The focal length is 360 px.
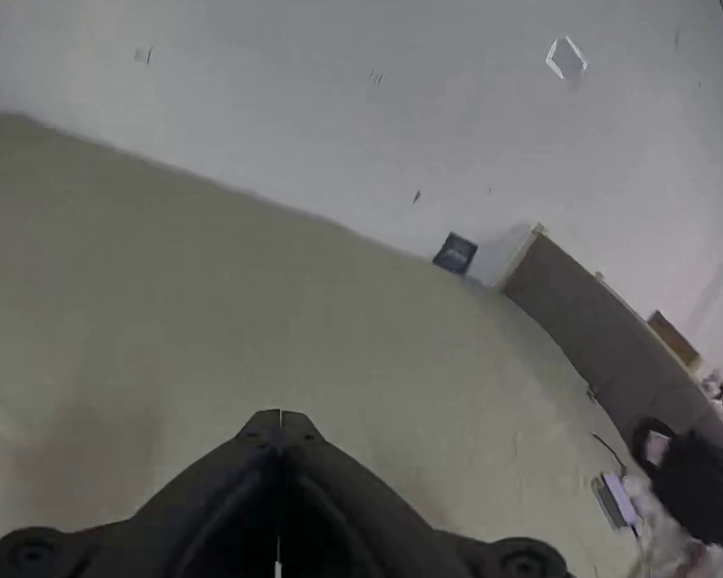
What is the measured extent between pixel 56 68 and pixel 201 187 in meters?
0.60

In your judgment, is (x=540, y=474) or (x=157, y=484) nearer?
(x=157, y=484)

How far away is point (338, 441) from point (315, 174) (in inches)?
32.17

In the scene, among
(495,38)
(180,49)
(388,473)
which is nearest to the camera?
(388,473)

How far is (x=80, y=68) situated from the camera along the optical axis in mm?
647

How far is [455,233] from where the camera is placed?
1278 mm

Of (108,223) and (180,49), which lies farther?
(180,49)

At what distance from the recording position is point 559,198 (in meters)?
1.32

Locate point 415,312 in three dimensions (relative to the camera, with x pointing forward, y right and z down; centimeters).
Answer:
(91.2, 14.0, 6.0)

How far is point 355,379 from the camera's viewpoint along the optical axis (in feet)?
1.88

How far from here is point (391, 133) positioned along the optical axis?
1.03 meters

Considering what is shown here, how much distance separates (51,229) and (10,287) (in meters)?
0.20

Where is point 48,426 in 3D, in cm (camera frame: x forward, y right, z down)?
(23.8, -29.6, 14.6)

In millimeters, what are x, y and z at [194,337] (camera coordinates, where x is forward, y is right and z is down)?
(465, -235, 72)

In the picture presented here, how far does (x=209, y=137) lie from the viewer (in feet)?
2.91

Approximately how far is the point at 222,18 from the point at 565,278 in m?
1.44

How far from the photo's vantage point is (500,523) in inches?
17.26

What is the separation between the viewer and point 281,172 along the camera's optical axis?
100.5cm

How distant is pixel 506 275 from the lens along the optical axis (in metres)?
1.46

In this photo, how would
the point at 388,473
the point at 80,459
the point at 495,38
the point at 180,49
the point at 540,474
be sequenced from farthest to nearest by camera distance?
the point at 495,38, the point at 180,49, the point at 540,474, the point at 388,473, the point at 80,459

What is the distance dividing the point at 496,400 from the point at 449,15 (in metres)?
1.08

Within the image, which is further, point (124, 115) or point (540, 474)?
point (124, 115)

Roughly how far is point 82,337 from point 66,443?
15.6cm
